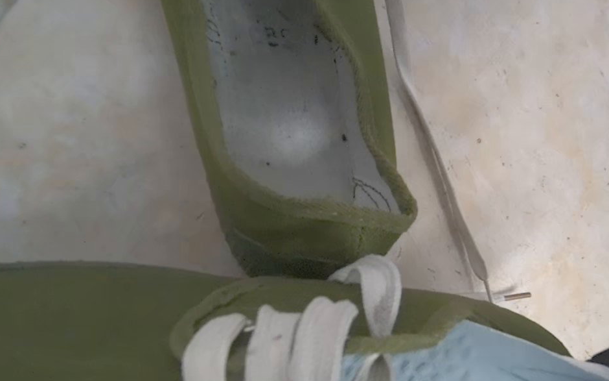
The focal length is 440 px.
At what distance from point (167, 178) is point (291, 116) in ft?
0.19

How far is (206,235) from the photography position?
0.19 metres

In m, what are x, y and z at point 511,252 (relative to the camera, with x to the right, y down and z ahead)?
(0.121, 0.034, 0.239)

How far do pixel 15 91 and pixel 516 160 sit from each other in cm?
25.0

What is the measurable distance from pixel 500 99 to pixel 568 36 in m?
0.09

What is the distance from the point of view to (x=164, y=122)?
20.0 cm

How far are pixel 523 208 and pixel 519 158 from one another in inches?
1.18

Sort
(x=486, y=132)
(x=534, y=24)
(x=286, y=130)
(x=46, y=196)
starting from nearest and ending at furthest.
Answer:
1. (x=46, y=196)
2. (x=286, y=130)
3. (x=486, y=132)
4. (x=534, y=24)

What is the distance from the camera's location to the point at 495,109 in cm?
26.5

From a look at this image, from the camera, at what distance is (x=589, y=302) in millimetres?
248

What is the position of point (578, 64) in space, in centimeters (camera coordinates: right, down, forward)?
(19.4, -8.3, 30.1)

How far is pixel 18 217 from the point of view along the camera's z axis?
17.4cm

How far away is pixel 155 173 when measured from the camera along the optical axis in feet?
0.63

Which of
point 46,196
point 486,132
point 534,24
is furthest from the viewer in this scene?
point 534,24

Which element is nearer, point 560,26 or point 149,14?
point 149,14

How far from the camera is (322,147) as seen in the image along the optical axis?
0.21m

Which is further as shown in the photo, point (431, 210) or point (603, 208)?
point (603, 208)

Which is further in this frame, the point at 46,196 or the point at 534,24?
the point at 534,24

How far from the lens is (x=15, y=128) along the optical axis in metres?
0.18

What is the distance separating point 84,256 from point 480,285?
18.9 centimetres

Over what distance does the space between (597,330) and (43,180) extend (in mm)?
299

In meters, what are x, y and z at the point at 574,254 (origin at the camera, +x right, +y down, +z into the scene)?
(0.171, 0.037, 0.254)

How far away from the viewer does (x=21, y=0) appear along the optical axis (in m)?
0.20
